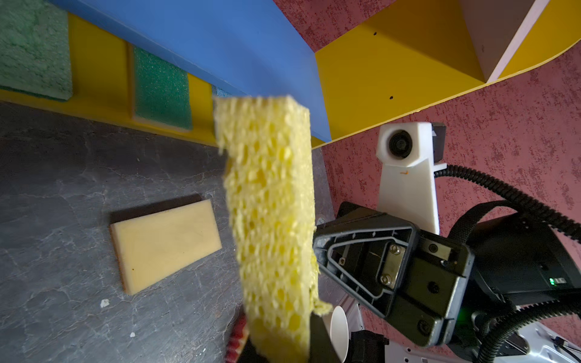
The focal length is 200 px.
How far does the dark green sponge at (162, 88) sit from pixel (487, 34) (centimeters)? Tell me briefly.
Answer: Taking depth into account, pixel (487, 34) and the dark green sponge at (162, 88) are 42.9 cm apart.
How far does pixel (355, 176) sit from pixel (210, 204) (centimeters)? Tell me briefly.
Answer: Taking depth into account, pixel (210, 204) and pixel (355, 176) are 59.4 cm apart.
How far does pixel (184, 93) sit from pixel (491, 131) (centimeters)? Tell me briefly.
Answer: Taking depth into account, pixel (491, 131) and pixel (184, 93) are 76.5 cm apart.
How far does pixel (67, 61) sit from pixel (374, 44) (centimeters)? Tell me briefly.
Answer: Taking depth into account, pixel (374, 44) and pixel (67, 61) are 45.1 cm apart.
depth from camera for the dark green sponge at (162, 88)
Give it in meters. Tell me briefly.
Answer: In camera coordinates, the dark green sponge at (162, 88) has a depth of 0.267 m.
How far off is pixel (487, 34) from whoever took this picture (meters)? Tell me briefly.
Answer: From where the picture was taken, pixel (487, 34) is about 0.265 m away.
